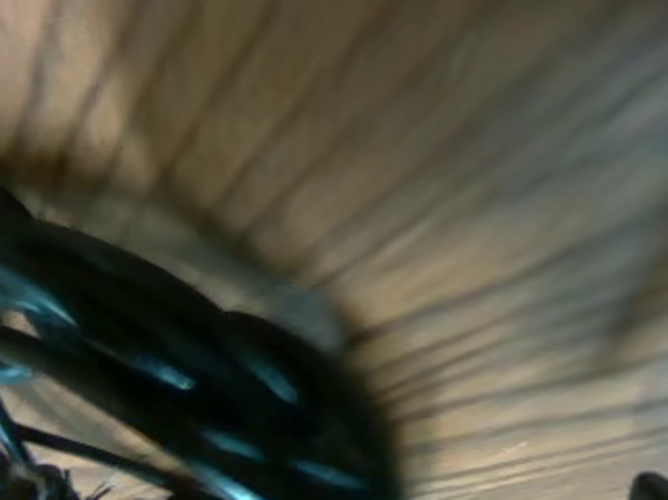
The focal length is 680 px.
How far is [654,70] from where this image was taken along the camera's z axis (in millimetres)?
67

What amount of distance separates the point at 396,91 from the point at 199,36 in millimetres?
25

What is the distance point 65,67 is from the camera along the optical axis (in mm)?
95

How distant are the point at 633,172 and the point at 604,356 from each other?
0.111 feet

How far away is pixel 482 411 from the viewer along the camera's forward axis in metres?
0.118

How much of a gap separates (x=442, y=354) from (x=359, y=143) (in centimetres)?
4.2

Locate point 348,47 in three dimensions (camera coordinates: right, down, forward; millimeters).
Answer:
(2, -23, 78)

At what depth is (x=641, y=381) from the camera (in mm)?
99

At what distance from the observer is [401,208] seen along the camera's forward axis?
0.302 ft

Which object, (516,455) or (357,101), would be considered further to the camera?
(516,455)

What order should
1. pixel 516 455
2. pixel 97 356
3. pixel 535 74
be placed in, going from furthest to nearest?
1. pixel 516 455
2. pixel 97 356
3. pixel 535 74

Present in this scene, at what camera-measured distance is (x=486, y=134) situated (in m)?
0.079

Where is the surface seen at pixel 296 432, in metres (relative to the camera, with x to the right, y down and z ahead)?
(-0.006, 0.030, 0.111)

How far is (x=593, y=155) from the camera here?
7.6cm

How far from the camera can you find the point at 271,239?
106mm

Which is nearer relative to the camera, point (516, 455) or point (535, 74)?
point (535, 74)

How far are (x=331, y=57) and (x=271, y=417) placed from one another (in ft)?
0.184

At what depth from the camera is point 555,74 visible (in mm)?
71

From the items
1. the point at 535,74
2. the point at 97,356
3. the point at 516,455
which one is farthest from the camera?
the point at 516,455

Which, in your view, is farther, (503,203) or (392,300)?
(392,300)

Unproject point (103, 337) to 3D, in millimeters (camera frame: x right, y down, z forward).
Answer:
(-31, 12, 93)
